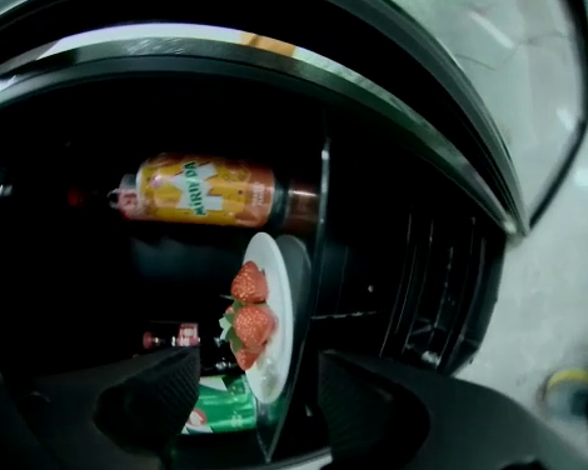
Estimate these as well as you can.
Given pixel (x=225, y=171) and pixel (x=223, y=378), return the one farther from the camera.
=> pixel (x=223, y=378)
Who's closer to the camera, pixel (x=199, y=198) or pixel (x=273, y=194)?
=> pixel (x=199, y=198)
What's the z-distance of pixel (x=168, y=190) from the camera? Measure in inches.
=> 4.7 in
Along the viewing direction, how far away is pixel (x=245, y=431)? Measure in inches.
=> 5.2 in
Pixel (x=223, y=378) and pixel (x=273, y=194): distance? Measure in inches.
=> 7.8 in
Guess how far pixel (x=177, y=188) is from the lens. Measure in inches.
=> 4.8 in
